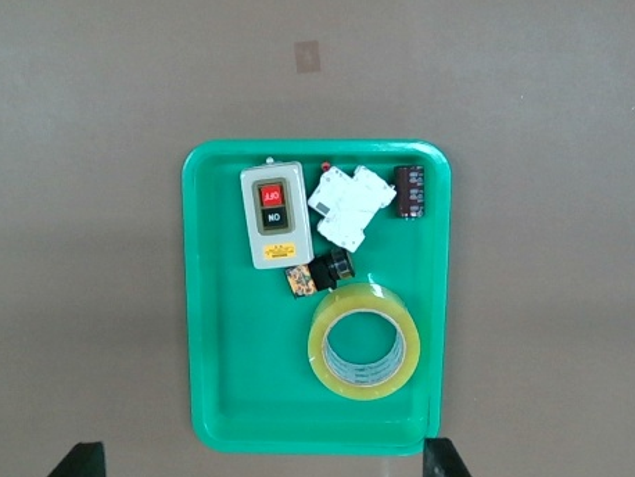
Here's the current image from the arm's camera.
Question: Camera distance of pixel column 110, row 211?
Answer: 0.561 meters.

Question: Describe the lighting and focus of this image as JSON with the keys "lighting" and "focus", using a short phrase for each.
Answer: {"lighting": "fairly even, with small glossy reflections", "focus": "mostly sharp, slightly soft in fine detail"}

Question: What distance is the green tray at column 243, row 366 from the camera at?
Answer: 0.588 meters.

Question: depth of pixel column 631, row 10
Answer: 0.523 meters.

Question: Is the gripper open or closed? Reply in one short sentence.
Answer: The gripper is open, with its two dark fingers spread wide apart.

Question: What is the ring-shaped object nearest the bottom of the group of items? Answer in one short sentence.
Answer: It is a roll of clear, yellowish packing tape.

